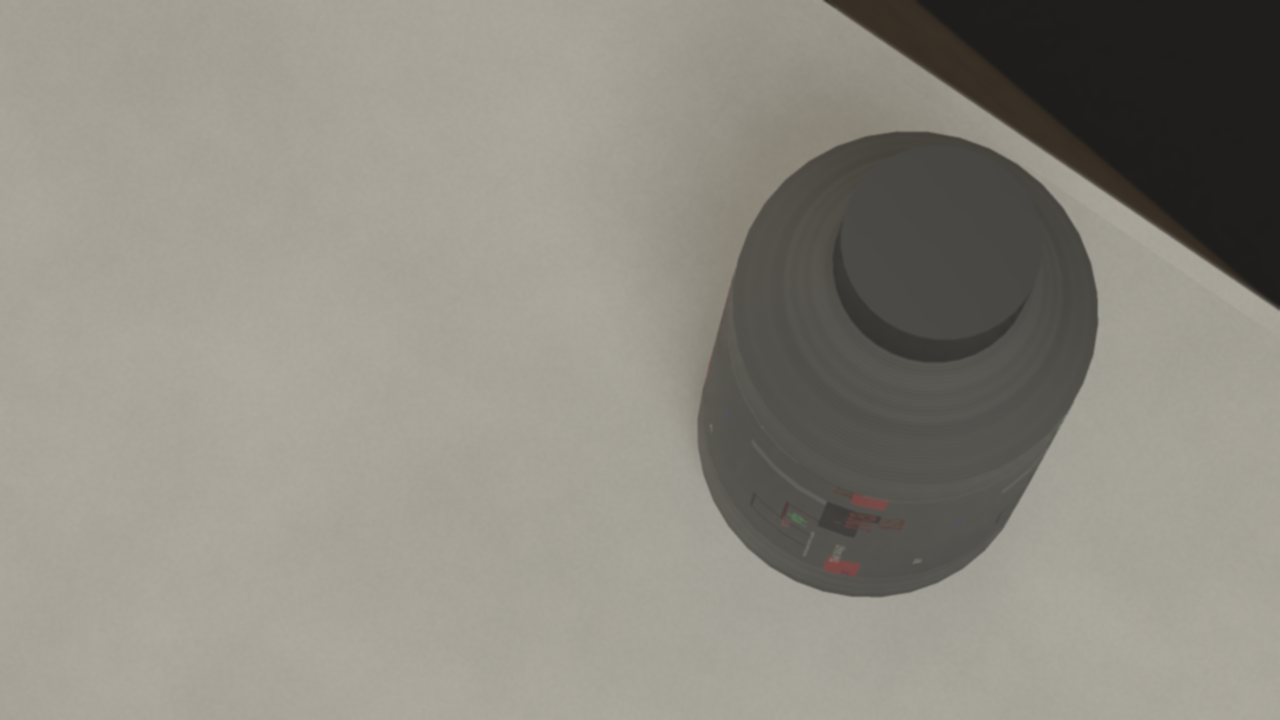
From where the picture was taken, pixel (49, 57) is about 0.881 m away.
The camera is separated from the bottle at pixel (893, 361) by 0.773 m.
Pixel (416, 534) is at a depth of 0.863 m.
